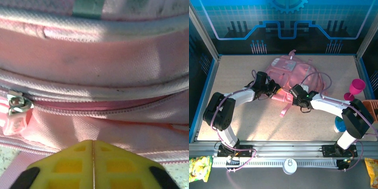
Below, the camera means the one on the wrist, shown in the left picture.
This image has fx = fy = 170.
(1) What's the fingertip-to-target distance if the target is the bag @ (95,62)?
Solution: 4.7 centimetres
